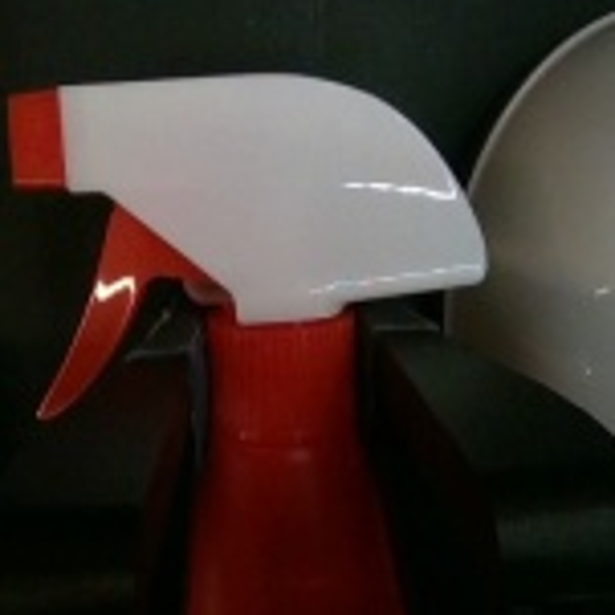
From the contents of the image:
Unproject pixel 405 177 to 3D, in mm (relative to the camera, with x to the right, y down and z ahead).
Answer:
(15, -16, 103)

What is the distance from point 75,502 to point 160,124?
46mm

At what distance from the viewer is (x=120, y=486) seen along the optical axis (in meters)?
0.077

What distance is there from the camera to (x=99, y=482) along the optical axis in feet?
0.255

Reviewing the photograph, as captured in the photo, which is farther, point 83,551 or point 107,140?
point 107,140

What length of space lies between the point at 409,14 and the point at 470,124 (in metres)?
0.026

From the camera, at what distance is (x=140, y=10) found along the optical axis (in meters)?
0.152

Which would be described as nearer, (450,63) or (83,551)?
(83,551)

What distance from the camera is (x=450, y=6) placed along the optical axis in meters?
0.162

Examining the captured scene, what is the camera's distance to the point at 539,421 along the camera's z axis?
90 mm

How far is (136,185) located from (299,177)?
26 millimetres

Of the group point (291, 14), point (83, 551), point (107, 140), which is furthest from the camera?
point (291, 14)

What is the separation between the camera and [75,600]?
0.070 meters

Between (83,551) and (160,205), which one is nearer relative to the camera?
(83,551)

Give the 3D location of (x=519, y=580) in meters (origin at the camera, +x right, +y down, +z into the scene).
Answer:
(0.023, 0.023, 0.075)

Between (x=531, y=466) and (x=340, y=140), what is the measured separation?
45 millimetres

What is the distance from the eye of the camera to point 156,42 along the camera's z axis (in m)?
0.154

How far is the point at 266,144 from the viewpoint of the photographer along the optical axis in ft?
0.327

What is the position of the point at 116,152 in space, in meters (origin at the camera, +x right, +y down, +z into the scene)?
(-0.030, -0.018, 0.098)

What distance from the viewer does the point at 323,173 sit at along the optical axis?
3.99 inches

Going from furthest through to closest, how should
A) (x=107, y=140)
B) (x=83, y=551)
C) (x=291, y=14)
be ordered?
(x=291, y=14) → (x=107, y=140) → (x=83, y=551)

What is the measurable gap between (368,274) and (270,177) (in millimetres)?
20
